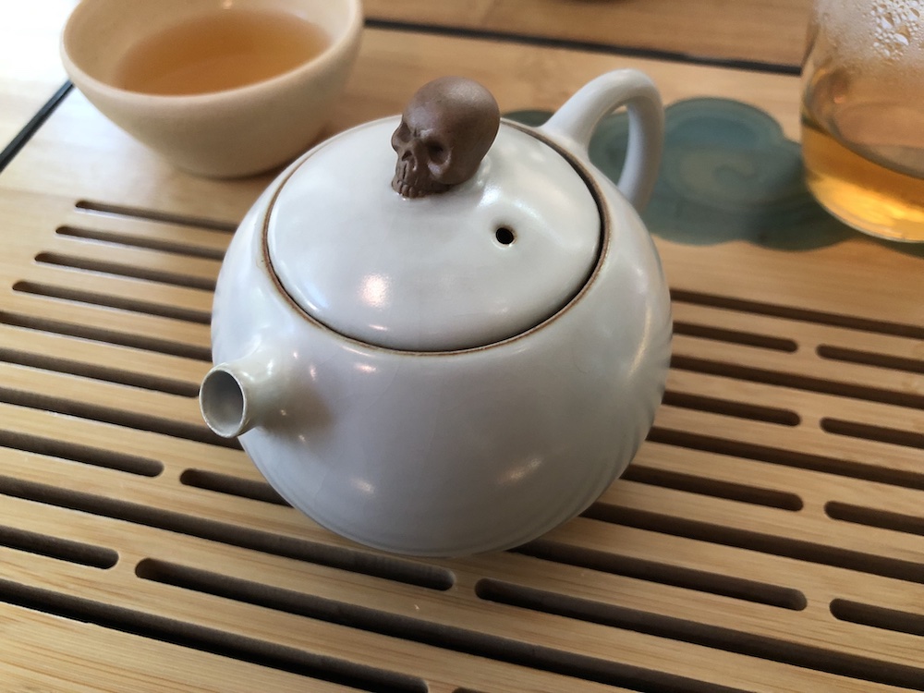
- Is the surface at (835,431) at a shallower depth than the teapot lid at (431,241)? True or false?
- False
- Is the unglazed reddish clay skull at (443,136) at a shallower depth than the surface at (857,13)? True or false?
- True
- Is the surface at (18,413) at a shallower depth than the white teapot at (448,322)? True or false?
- False
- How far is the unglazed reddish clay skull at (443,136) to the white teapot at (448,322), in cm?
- About 3 cm apart.
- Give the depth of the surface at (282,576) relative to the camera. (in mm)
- Its depth is about 255 mm.
